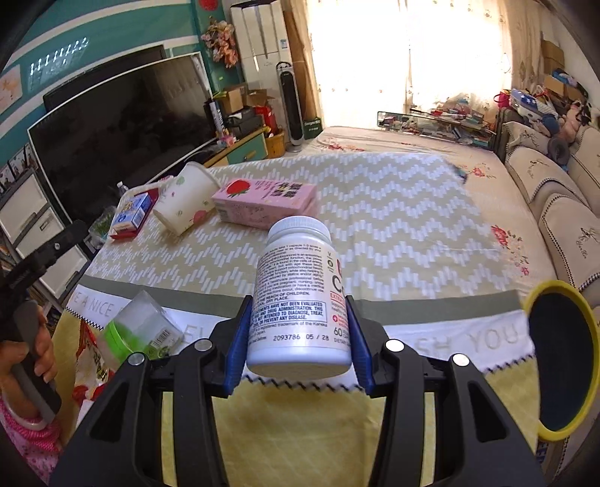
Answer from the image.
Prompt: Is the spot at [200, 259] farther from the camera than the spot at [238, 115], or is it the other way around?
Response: Between the spot at [238, 115] and the spot at [200, 259], the one that lies farther from the camera is the spot at [238, 115].

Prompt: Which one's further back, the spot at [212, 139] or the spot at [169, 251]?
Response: Of the spot at [212, 139] and the spot at [169, 251], the more remote from the camera is the spot at [212, 139].

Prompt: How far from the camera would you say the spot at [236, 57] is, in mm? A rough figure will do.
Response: In camera coordinates, the spot at [236, 57] has a depth of 1694mm.

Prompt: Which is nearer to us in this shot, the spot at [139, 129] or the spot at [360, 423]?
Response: Looking at the spot at [139, 129] and the spot at [360, 423], what sits nearer the lens is the spot at [360, 423].

